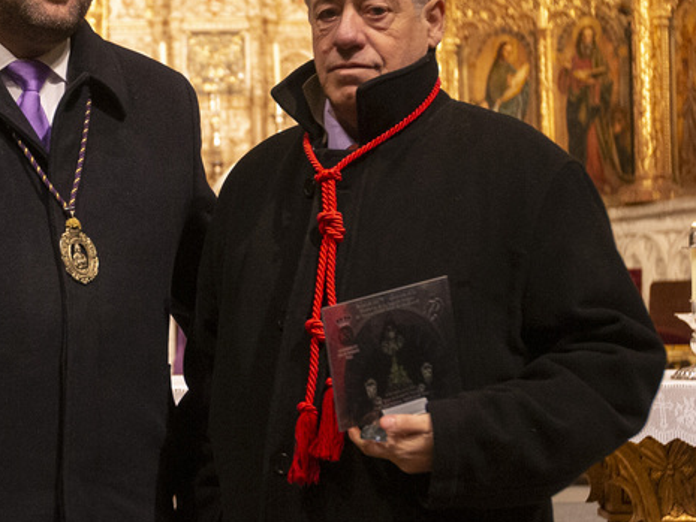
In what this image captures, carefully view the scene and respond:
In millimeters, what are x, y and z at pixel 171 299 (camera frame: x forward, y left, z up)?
(2248, 281, -62)

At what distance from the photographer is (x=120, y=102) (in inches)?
86.0

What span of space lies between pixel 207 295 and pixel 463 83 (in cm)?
1199

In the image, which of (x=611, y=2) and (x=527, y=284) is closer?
(x=527, y=284)

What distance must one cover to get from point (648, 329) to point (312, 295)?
0.44 m

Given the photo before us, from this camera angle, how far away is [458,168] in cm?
191

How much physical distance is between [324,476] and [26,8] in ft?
2.66

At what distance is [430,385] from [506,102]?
12.1 m

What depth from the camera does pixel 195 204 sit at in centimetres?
227

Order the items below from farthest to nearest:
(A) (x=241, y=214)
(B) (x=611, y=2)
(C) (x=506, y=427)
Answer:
(B) (x=611, y=2) → (A) (x=241, y=214) → (C) (x=506, y=427)

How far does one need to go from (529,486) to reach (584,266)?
29 cm

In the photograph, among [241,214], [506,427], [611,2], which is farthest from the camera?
[611,2]

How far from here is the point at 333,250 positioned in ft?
6.23

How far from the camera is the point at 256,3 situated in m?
13.6

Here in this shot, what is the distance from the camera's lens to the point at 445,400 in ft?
5.79

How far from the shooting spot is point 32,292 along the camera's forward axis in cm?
200

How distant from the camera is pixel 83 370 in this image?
2.00 metres

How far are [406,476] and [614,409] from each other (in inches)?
10.7

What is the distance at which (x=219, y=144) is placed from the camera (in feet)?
43.0

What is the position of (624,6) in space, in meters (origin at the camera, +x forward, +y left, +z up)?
(13.03, -2.48, 2.29)

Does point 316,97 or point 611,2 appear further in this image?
point 611,2

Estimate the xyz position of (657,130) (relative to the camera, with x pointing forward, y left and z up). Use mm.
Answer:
(12701, -2695, 1140)

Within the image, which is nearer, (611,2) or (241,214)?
(241,214)
